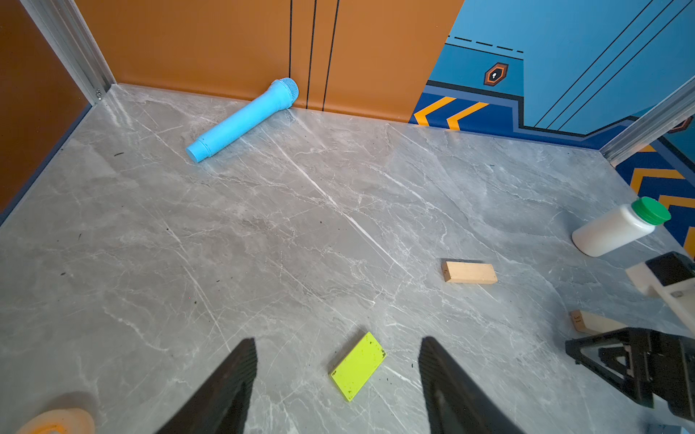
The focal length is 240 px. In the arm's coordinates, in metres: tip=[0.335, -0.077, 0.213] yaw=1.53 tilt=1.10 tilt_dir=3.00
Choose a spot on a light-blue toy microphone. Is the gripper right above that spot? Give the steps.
Light-blue toy microphone: pixel (278, 98)
Where the gripper would land: (298, 383)
Gap right in the picture ≈ -0.076 m
Gap up in the picture ≈ 0.405 m
Picture right, in the arm's axes = (cos(yaw), sin(yaw)) = (cos(1.53), sin(1.53)) = (0.041, 0.999)
Picture up, in the arm's axes = (-sin(yaw), cos(yaw)) = (-0.999, 0.041)
Move = gap right * picture right + gap up * picture up = -0.076 * (0.041, 0.999) + 0.405 * (-0.999, 0.041) = (-0.408, -0.059) m
Goal = tip + move = (0.335, -0.077) + (-0.408, -0.059) = (-0.073, -0.136) m
Distance to move = sqrt((-0.408)^2 + (-0.059)^2) = 0.412 m
Lined up (within 0.02 m)? 0.412 >= 0.02, so no
